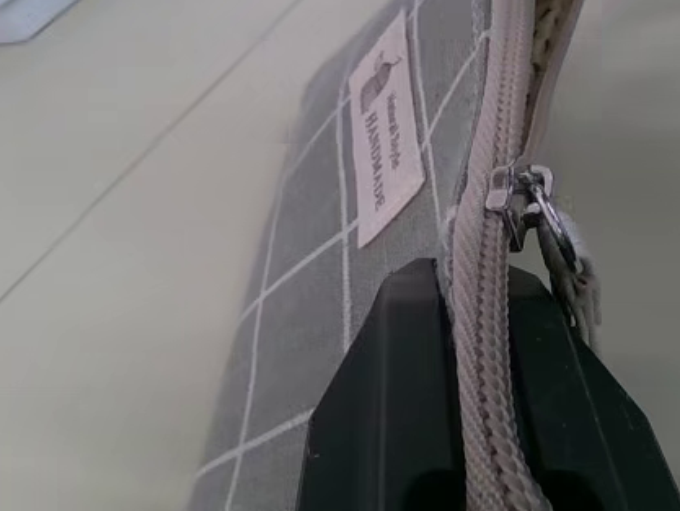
**Taking depth into account, what's the distance between the surface at x=175, y=124 and the small white label at x=385, y=149 (centimeters)?**
18.6 centimetres

**Which is the far one, the small white label at x=385, y=149 or the surface at x=501, y=319?**
The small white label at x=385, y=149

**How far from the camera would you say the surface at x=243, y=430 is (centimeters)?**
15.3 centimetres

**How far off is the surface at x=382, y=137 from whoever took this picture (centimeters)?**
14.7 centimetres

